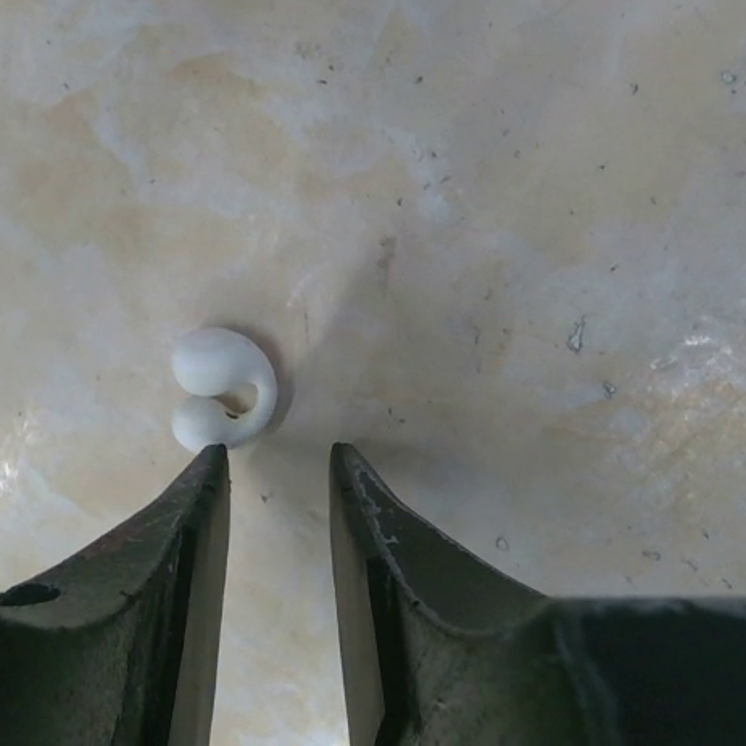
The depth of the earbud is 0.15 m.
The lateral correction needed for the earbud is to the left.
